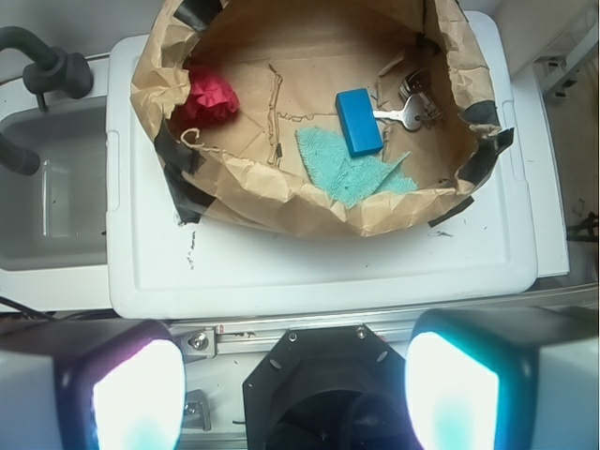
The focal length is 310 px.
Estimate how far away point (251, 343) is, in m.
0.286
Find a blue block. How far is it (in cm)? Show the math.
Position in the image: (352, 103)
Endpoints: (342, 127), (374, 118)
Size in pixels = sqrt((374 - 342)^2 + (127 - 118)^2) = 33 px
Real size ≈ 3.1 cm
Depth = focal length * real size / size in pixels = 310 * 3.1 / 33 = 29.1 cm
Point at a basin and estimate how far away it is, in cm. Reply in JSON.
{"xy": [52, 210], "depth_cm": 31.4}
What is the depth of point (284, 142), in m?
0.299
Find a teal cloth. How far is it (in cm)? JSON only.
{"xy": [349, 178], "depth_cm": 28.6}
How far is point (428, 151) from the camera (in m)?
0.290
